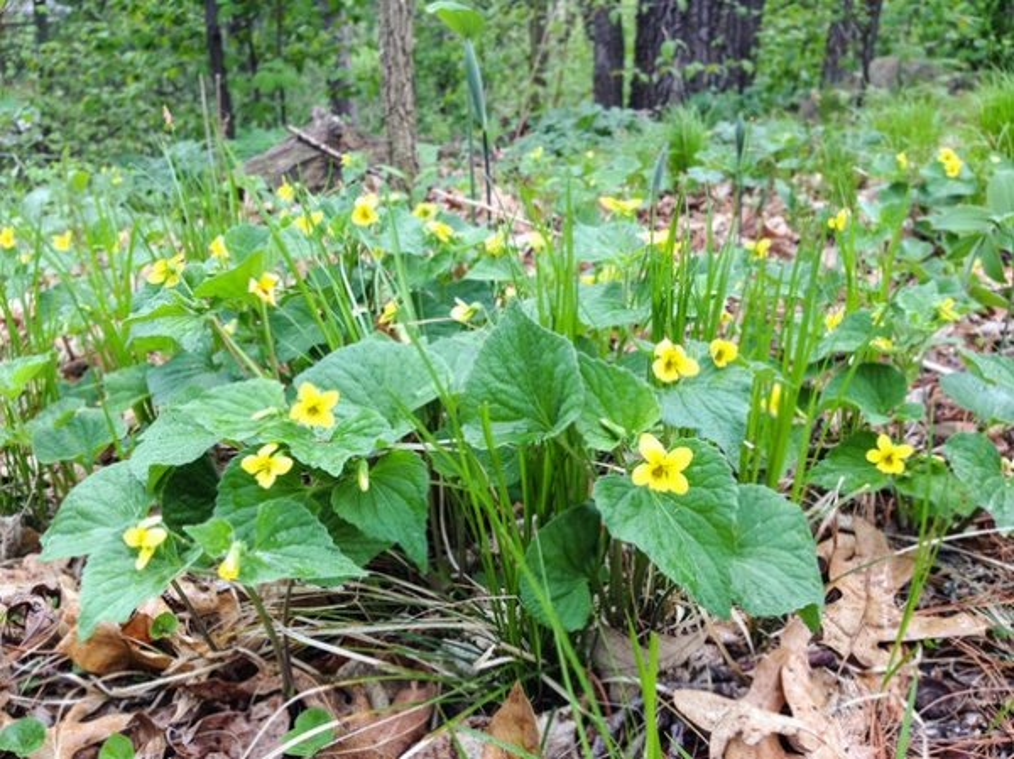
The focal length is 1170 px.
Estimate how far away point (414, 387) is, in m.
0.442
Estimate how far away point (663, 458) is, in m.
0.373
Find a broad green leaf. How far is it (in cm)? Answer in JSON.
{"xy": [681, 524], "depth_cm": 37.9}
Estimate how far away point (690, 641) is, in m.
0.452
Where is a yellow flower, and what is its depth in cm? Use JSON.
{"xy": [661, 467], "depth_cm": 37.6}
